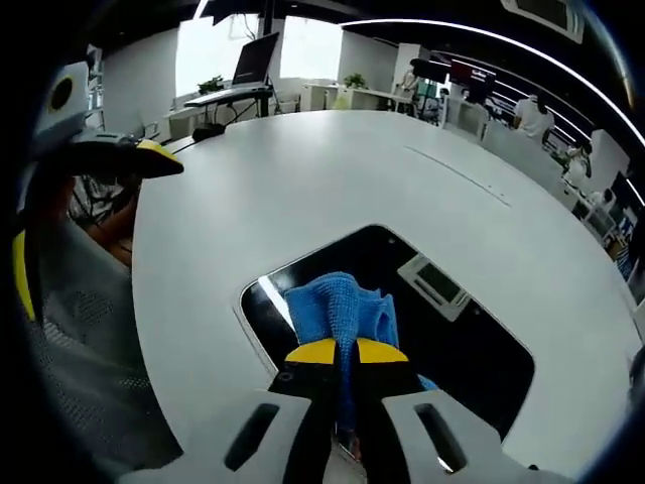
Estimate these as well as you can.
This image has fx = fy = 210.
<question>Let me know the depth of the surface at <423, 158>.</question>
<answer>about 41.9 centimeters</answer>
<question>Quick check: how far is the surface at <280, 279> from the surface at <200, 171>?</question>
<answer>about 27.9 centimeters</answer>
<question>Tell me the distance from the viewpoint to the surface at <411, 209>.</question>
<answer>about 25.5 centimeters</answer>
